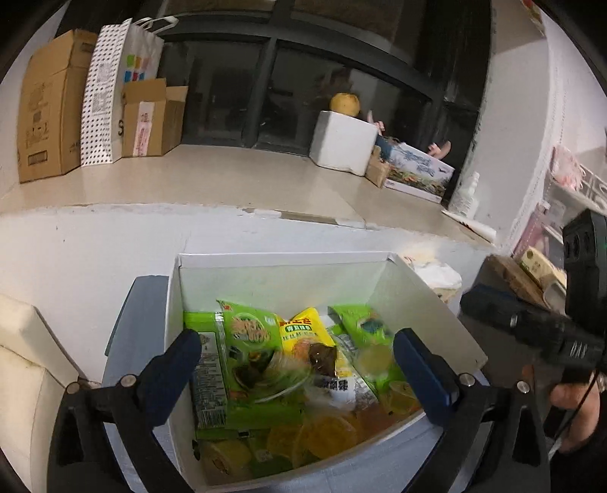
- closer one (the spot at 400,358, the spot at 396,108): the spot at 400,358
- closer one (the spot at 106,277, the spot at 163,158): the spot at 106,277
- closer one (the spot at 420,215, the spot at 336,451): the spot at 336,451
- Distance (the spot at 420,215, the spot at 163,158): 66.8 centimetres
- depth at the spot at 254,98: 63.1 centimetres
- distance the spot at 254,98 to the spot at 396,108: 56.8 centimetres
